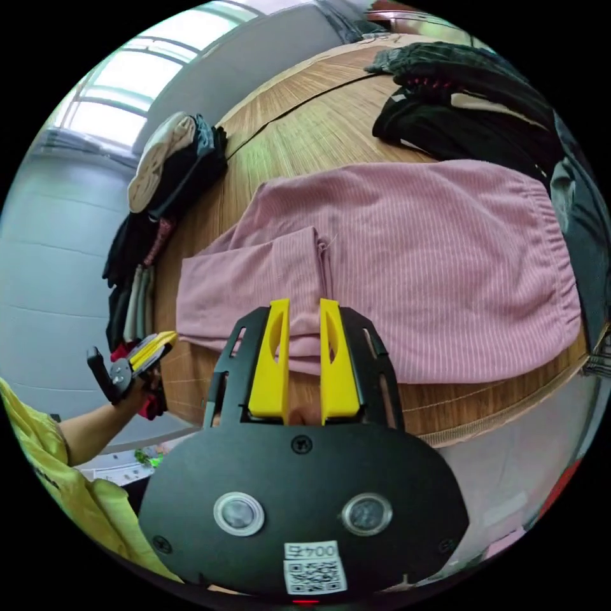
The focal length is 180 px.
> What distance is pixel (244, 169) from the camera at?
40.5 cm
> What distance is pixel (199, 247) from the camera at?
45.5 cm
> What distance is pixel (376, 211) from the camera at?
19.8 cm
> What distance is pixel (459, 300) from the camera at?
14.5 cm
